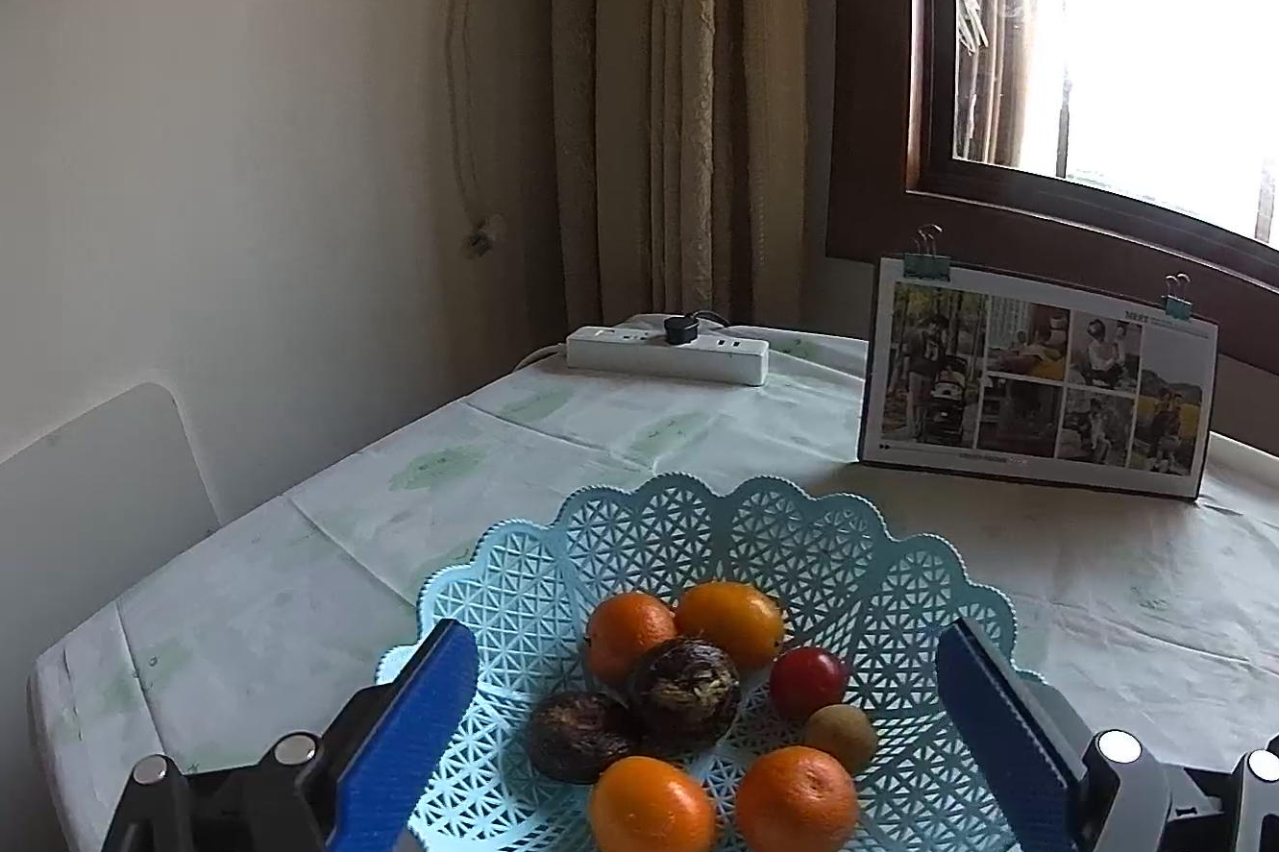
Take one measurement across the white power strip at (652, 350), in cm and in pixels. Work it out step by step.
True size ≈ 18.9 cm
Opposite edges: (566, 342), (767, 362)
Size in the image = sqrt((767 - 566)^2 + (362 - 342)^2) = 202 px
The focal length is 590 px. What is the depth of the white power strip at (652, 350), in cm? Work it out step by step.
Depth = focal length * true size / size in the image = 590 * 18.9 / 202 = 55.2 cm
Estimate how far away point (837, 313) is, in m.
0.878
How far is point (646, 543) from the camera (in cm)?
26.4
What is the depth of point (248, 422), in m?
0.532
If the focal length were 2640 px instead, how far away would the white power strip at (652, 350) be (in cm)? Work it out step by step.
Depth = focal length * true size / size in the image = 2640 * 18.9 / 202 = 247.0 cm
